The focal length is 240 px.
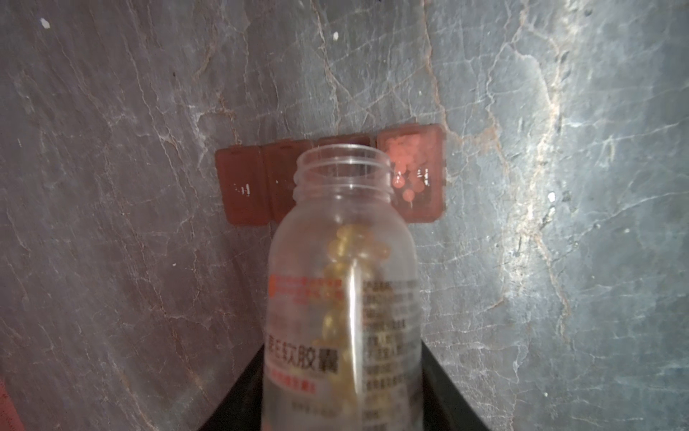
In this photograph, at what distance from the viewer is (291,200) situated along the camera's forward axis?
12.4 cm

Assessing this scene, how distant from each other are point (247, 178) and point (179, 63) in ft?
0.28

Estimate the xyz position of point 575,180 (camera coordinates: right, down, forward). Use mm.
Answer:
(107, -14, 111)

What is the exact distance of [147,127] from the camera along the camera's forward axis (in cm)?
16.2

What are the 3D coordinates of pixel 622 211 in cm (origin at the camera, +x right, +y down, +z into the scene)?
(12.6, -0.1, 10.9)

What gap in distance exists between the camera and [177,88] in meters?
0.15

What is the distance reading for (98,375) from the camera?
0.26 m

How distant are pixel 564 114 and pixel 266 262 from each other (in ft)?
0.58

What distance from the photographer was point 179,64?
14.5 centimetres

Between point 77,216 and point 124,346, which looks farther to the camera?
point 124,346

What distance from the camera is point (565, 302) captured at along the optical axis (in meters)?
0.12

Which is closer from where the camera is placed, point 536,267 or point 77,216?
point 536,267

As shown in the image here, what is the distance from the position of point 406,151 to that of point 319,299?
71mm

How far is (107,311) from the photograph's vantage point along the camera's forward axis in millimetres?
229

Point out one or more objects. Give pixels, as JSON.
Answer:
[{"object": "uncapped clear plastic bottle", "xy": [341, 284]}]

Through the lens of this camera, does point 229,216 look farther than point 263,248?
No

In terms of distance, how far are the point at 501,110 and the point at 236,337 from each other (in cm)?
22.4

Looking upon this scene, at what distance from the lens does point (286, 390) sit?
0.06 m
